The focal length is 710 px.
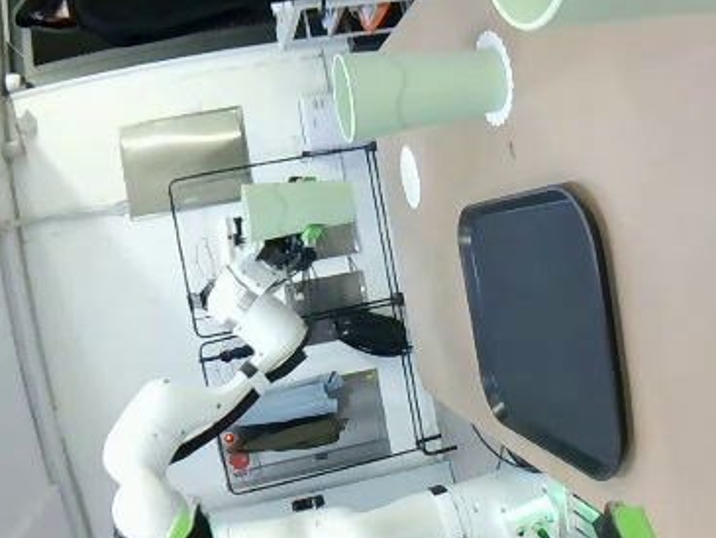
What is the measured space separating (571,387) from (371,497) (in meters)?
4.08

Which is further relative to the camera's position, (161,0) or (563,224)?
(161,0)

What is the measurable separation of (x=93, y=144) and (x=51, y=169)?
12.51 inches

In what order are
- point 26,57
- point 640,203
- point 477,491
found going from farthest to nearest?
point 26,57 → point 477,491 → point 640,203

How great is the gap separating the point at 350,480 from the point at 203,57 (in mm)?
2900

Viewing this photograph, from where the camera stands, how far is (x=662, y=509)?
0.51 metres

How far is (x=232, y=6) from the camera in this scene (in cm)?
246.5

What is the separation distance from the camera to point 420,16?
896 millimetres

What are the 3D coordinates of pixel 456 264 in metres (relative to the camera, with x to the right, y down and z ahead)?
(0.132, -0.007, 0.954)

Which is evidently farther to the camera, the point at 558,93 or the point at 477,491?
the point at 477,491

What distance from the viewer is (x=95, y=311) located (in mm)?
4311

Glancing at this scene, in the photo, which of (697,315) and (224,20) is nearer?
(697,315)

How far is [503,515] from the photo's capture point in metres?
1.06

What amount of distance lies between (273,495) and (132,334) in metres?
1.36

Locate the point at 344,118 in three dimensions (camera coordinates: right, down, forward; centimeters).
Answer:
(-1.5, -15.2, 70.9)

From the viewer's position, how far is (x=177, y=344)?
14.323 feet

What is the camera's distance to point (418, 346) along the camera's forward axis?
1258 mm

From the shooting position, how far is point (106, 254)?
433.2 cm

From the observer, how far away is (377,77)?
2.096 ft

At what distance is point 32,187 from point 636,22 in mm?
4504

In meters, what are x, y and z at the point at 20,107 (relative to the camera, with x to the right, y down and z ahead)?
(-2.231, -1.097, 4.287)

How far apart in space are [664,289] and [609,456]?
0.18 meters

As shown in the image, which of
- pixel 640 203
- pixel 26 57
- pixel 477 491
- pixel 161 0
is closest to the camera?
pixel 640 203
